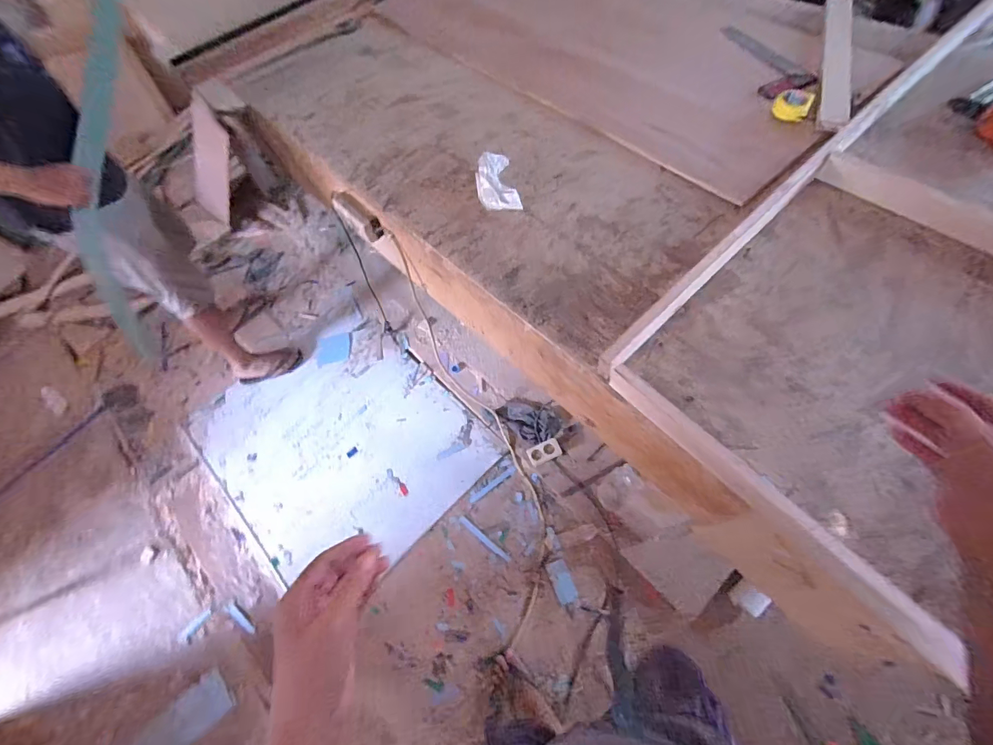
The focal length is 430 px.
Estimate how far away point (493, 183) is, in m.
0.861
